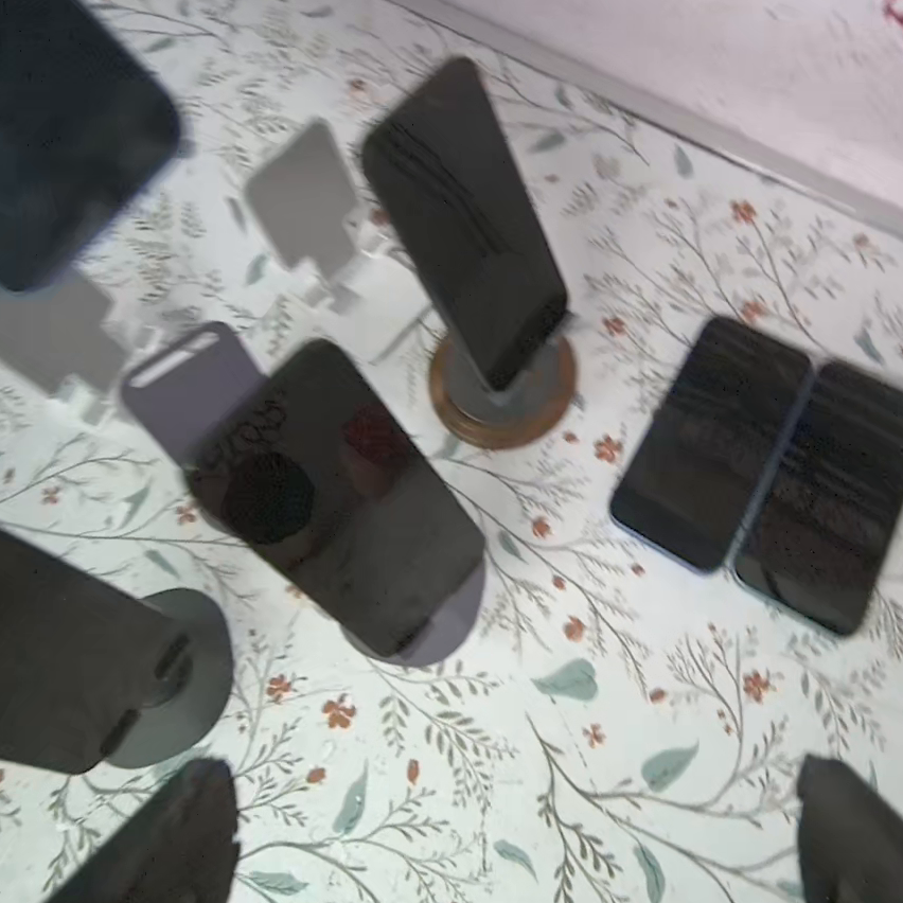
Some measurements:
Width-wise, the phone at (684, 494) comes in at 71 mm.
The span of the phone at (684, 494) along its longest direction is 143 mm.
